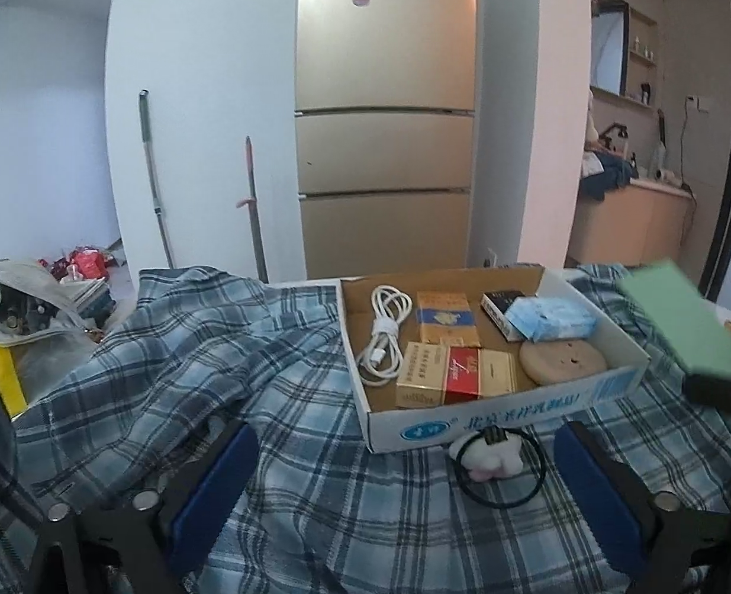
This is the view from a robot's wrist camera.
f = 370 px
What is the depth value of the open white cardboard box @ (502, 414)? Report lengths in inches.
8.5 inches
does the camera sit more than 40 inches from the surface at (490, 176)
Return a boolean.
True
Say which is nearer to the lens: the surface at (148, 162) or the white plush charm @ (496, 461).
The white plush charm @ (496, 461)
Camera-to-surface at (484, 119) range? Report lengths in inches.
55.1 inches
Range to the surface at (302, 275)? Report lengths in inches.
65.9 inches
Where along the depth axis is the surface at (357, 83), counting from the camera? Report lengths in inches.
34.8 inches
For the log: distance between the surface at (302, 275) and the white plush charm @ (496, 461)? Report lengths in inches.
61.0 inches
